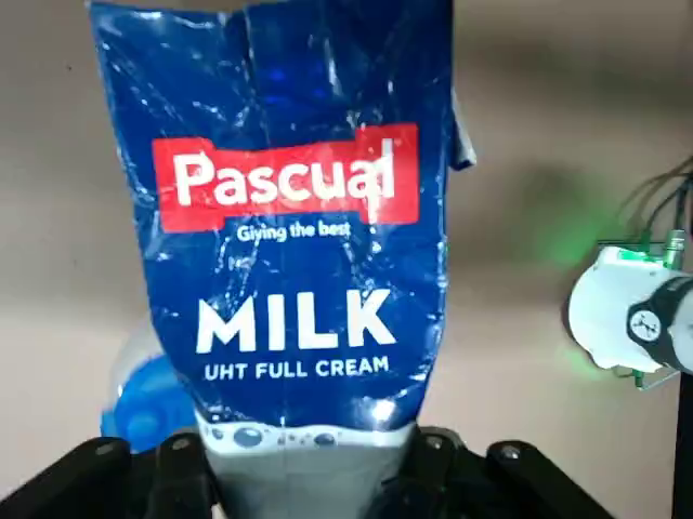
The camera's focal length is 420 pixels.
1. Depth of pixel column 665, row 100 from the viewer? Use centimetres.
65.3
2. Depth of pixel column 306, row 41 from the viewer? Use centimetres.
7.8
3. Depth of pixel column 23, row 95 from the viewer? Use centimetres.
40.7
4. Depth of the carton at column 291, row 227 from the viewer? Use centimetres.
8.6
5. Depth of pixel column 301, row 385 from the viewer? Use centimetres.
9.2
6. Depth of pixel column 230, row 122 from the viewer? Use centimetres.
8.2
